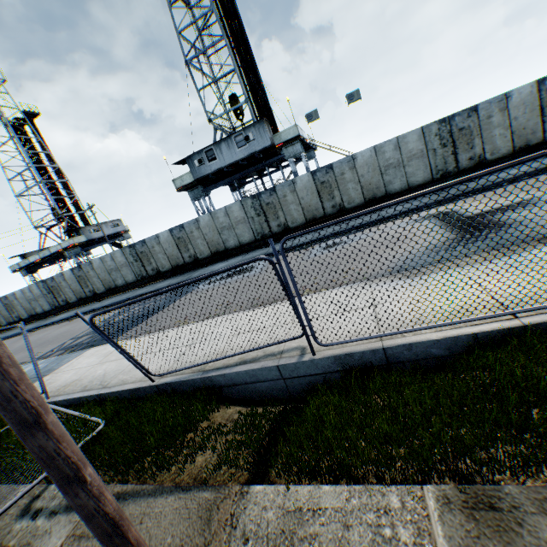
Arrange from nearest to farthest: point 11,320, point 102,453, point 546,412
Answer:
point 546,412
point 102,453
point 11,320

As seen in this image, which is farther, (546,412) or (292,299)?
(292,299)

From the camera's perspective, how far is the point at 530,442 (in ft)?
8.32

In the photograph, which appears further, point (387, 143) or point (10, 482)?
point (387, 143)

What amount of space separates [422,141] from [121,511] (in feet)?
58.4

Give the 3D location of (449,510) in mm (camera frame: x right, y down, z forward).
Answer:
(1431, 1922, 2217)

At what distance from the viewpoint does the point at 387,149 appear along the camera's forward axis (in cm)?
1506

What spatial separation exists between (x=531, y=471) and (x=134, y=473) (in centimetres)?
465

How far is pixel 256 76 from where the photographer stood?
2491 cm

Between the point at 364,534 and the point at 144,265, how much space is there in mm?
22589

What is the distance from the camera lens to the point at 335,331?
5371 mm

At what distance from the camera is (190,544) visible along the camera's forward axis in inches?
106

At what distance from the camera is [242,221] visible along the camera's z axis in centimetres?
1855

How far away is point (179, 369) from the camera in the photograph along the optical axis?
5.89 m

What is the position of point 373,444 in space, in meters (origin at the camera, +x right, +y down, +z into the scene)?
(1.13, 1.94, 3.09)

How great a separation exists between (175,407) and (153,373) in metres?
1.25

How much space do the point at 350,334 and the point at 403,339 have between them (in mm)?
947

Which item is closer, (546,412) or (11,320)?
(546,412)

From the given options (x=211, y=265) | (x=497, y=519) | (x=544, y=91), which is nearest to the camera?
(x=497, y=519)

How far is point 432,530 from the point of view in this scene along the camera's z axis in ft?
7.04

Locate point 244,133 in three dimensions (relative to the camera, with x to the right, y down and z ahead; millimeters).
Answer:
(-2150, -10187, 19938)

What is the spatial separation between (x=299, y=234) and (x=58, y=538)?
4.90 meters

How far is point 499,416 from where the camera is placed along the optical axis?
2.80 metres
